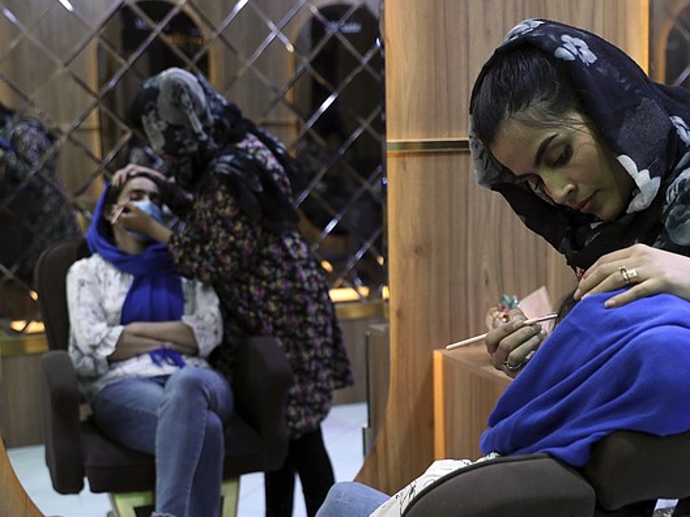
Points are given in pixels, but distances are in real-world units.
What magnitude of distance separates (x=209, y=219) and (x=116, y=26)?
0.48m

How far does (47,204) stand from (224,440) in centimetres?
69

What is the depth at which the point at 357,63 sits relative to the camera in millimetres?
2591

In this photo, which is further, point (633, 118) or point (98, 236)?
point (98, 236)

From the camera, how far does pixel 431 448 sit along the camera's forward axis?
2825 mm

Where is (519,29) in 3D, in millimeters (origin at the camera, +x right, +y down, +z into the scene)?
(251, -330, 1532)

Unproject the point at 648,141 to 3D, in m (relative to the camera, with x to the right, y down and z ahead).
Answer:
(0.42, -0.16, 1.47)

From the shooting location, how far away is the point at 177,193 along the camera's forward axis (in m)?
2.49

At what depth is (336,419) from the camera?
2.67m

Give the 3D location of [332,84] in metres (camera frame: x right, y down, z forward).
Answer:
(-0.03, -0.42, 2.58)

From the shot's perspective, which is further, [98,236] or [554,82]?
[98,236]

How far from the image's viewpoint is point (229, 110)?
8.23ft

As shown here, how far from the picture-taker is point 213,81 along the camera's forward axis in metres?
2.49

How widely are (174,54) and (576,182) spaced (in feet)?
4.06

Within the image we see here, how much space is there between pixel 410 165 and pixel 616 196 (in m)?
1.17

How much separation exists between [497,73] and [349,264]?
116 centimetres

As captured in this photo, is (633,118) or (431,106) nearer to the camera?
(633,118)

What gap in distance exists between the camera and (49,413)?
7.96ft

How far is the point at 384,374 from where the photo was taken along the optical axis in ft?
8.86

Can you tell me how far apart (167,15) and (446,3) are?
0.68 meters

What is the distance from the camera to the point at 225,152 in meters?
2.52
